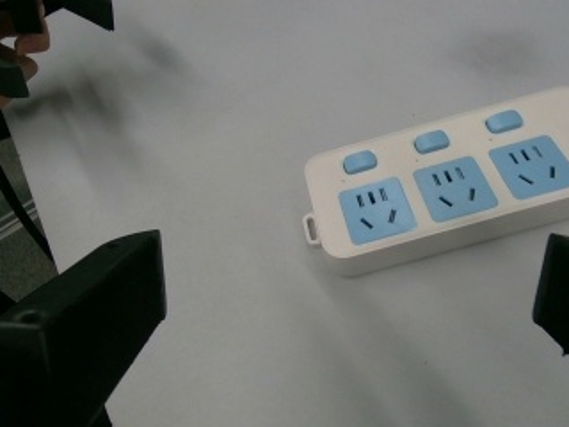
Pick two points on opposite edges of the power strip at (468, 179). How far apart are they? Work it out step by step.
Physical size ~ 7.2 cm
Opposite edges: (452, 118), (485, 240)
Apparent size = sqrt((485 - 452)**2 + (240 - 118)**2) = 126 px
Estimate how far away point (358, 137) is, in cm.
26.8
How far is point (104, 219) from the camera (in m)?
0.278
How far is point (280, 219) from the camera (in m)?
0.248
